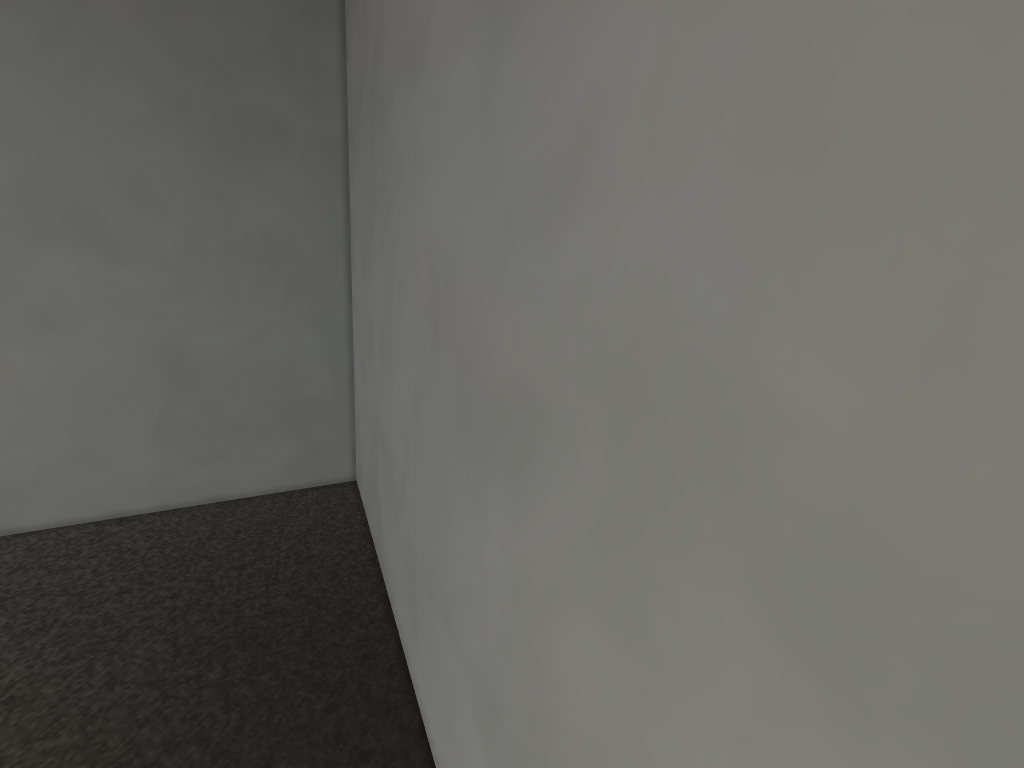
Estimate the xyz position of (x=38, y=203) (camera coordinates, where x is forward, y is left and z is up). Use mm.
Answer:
(1459, 1661, 633)

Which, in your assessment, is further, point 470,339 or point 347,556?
point 347,556

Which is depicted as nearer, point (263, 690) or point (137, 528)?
point (263, 690)

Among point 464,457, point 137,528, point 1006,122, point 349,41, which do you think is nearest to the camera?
point 1006,122

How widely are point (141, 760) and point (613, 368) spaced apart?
5.110ft

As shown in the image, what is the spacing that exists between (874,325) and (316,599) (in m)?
1.828

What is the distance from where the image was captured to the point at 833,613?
0.776 ft

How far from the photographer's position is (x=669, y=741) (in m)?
0.354

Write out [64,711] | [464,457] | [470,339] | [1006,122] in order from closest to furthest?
[1006,122]
[470,339]
[464,457]
[64,711]

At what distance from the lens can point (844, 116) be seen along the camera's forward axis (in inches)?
8.57

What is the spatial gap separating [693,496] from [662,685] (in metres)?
0.178

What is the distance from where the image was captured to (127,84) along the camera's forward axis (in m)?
1.465

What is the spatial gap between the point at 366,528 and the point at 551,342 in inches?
70.94

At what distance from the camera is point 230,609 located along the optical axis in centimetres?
148.1

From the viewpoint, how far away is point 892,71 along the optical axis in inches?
7.86

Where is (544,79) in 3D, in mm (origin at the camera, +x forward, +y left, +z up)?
(459, -36, 336)

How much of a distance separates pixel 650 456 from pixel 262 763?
4.539 feet

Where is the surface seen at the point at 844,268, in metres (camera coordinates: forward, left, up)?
(0.222, -0.177, 0.062)

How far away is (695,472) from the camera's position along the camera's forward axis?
1.029ft

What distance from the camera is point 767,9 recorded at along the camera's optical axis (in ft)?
0.814

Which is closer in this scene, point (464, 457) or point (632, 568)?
point (632, 568)

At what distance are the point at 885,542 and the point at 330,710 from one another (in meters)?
1.491

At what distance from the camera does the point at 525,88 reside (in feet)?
1.625
